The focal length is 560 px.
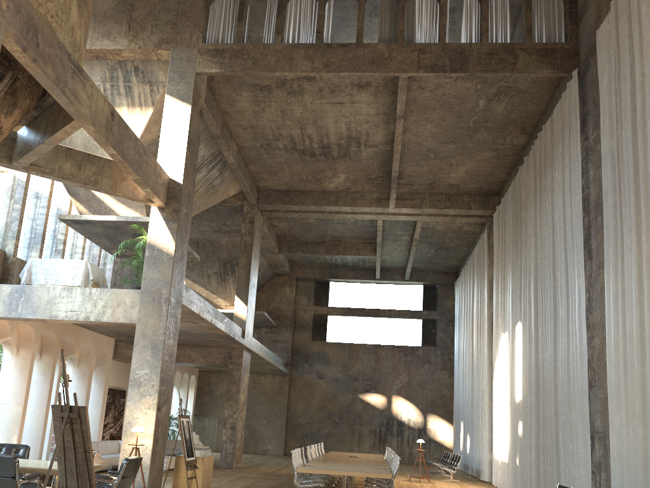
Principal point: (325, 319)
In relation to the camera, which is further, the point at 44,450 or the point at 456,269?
the point at 456,269

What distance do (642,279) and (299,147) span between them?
10.7m

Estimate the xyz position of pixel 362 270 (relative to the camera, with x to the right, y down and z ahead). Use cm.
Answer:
(186, -245, 2788)

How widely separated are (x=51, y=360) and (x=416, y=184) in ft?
39.4

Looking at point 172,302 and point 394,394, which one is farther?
point 394,394

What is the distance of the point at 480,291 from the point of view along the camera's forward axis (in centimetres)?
2016

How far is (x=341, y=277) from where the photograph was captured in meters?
27.9

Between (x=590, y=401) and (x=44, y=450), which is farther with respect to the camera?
(x=44, y=450)

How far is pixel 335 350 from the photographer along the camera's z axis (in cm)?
2755

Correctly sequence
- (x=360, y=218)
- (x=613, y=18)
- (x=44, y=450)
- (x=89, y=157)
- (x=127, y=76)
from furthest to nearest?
(x=360, y=218), (x=44, y=450), (x=127, y=76), (x=89, y=157), (x=613, y=18)

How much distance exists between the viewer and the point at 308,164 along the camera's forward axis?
17204mm

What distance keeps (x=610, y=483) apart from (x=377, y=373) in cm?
1829

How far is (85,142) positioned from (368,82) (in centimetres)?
697

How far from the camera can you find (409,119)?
47.1ft

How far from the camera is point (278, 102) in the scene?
1396 centimetres

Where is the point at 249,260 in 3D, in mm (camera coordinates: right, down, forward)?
(-2556, -1997, 18800)

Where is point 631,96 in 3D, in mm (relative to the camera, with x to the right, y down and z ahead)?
(4629, -3354, 8414)

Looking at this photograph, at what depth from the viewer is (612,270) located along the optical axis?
8.81 metres

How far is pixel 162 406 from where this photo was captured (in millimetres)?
10926

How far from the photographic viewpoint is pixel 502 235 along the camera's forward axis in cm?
1701

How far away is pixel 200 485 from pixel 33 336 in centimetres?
607

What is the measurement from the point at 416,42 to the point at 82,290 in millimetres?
8906

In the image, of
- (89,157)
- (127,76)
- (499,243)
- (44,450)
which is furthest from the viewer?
(499,243)
